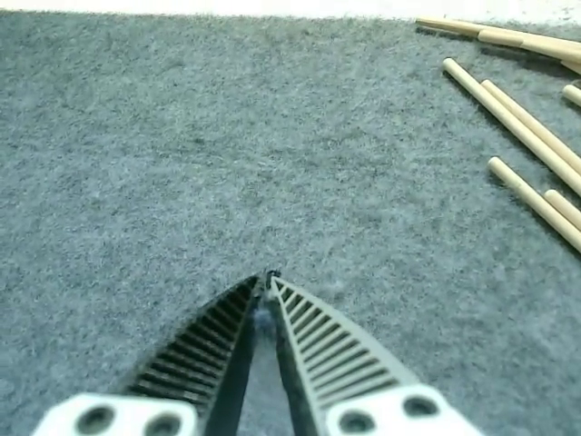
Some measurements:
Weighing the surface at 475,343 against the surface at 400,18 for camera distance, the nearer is the surface at 475,343.
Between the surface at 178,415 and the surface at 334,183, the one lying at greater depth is the surface at 334,183.
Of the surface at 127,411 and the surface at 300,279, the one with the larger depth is the surface at 300,279.
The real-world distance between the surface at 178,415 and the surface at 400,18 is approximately 0.238m.
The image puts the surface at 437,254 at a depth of 0.173m.
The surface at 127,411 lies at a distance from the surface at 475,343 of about 0.129m.
